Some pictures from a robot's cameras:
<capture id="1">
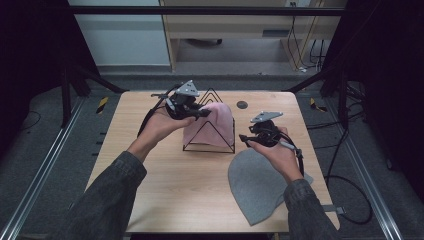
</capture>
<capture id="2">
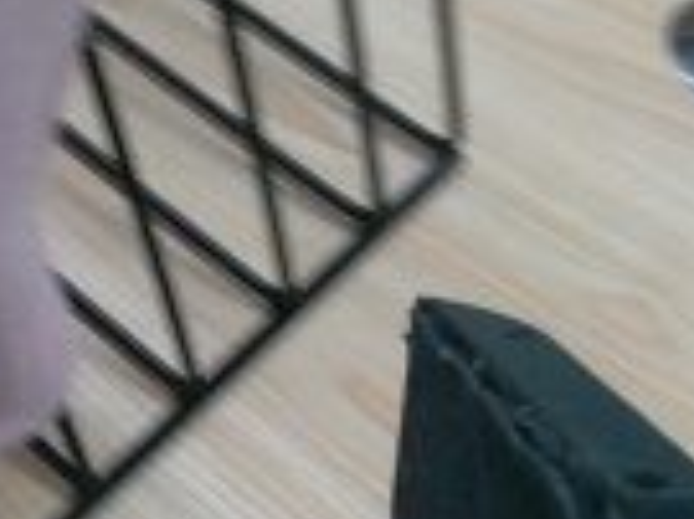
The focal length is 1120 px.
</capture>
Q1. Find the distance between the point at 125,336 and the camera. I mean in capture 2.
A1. Around 23.0 cm.

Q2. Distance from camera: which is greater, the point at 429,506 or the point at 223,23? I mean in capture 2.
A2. The point at 223,23.

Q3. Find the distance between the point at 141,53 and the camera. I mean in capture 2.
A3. Around 27.7 cm.

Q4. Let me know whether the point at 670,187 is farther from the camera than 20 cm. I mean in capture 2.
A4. Yes.

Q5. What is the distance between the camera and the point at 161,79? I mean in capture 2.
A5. Around 27.4 cm.

